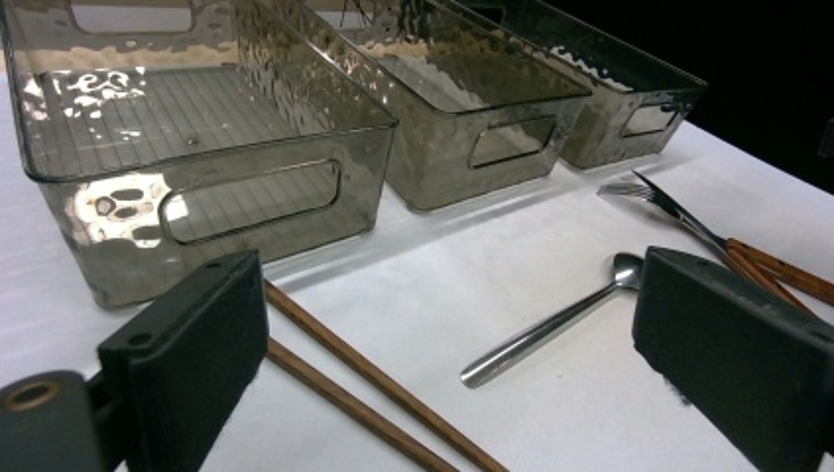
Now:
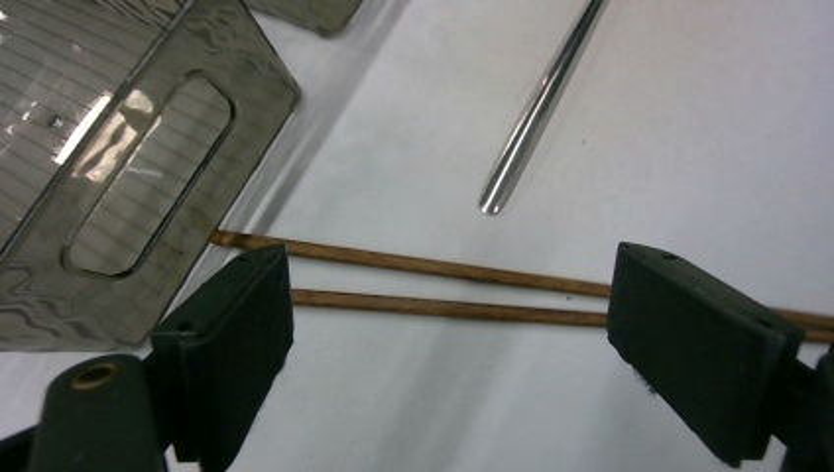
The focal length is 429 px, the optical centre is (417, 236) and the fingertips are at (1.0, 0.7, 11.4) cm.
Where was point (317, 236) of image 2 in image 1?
[323, 319]
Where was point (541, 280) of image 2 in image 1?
[487, 458]
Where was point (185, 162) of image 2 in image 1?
[261, 214]
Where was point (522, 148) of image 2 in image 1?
[512, 352]
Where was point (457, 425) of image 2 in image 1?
out of view
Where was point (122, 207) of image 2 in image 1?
[208, 210]
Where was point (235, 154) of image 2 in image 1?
[300, 232]
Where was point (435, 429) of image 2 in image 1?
out of view
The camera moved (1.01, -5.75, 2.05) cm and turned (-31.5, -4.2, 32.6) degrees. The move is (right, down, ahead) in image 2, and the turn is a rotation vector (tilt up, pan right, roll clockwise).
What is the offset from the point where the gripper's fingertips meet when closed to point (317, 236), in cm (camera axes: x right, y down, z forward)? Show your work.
Match in image 1: (323, 319)
Lens distortion: small
Without the rotation = (323, 319) rotated by (31.5, 4.2, -32.6) degrees = (346, 119)
Shift in y = 119 - 236 = -117 px
Pixels from centre = 119 - 236 = -117 px
Depth = (focal length · move down - pixels from centre · move ahead) / shift = (429 · (-5.75) - (-117) · 2.05) / (-117) = (-2466.75 - (-239.85)) / (-117) = -2226.9 / (-117) = 19.0 cm
Right of the camera = (x - centre x) · depth / focal length = (317 - 417) · 19.0 / 429 = -4.4 cm
Down from the camera = (y - centre y) · depth / focal length = (236 - 236) · 19.0 / 429 = 0.0 cm
From the fingertips = (right, down, depth) - fingertips = (-4.4, 0.0, 19.0) - (1.0, 0.7, 11.4) = (-5.4, -0.7, 7.6) cm
Would closing now pinch that exact spot? no
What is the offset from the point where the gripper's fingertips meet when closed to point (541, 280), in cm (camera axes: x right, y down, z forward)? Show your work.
Match in image 1: (487, 458)
Lens distortion: small
Without the rotation = (487, 458) rotated by (31.5, 4.2, -32.6) degrees = (550, 143)
Shift in y = 143 - 280 = -137 px
Pixels from centre = 143 - 236 = -93 px
Depth = (focal length · move down - pixels from centre · move ahead) / shift = (429 · (-5.75) - (-93) · 2.05) / (-137) = (-2466.75 - (-190.65)) / (-137) = -2276.1 / (-137) = 16.6 cm
Right of the camera = (x - centre x) · depth / focal length = (541 - 417) · 16.6 / 429 = 4.8 cm
Down from the camera = (y - centre y) · depth / focal length = (280 - 236) · 16.6 / 429 = 1.7 cm
From the fingertips = (right, down, depth) - fingertips = (4.8, 1.7, 16.6) - (1.0, 0.7, 11.4) = (3.8, 1.0, 5.2) cm
Would closing now pinch that exact spot? no
